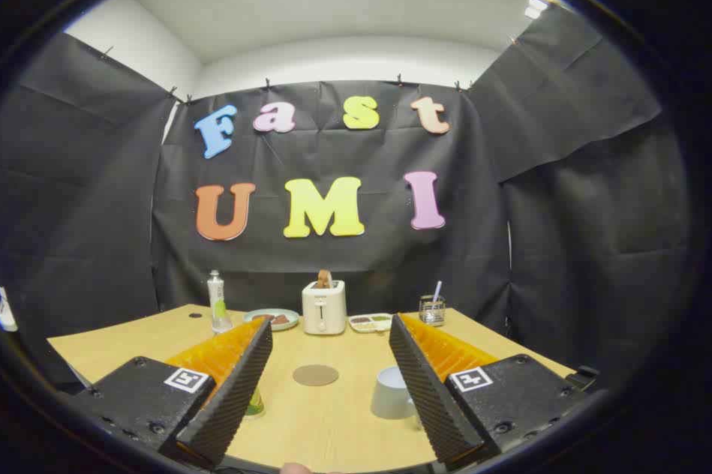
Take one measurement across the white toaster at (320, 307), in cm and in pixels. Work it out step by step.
True span ≈ 13.0 cm
Edges: (302, 308), (345, 307)
Apparent span = √((345 − 302)² + (308 − 307)²) = 43 px
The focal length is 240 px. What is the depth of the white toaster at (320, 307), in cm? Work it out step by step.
Distance from the camera = focal length × true span / apparent span = 240 × 13.0 / 43 = 72.6 cm
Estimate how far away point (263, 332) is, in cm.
12.4
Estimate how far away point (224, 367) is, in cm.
8.2
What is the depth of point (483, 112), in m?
0.98
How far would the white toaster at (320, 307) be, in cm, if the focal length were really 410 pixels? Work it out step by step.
Distance from the camera = focal length × true span / apparent span = 410 × 13.0 / 43 = 124.0 cm
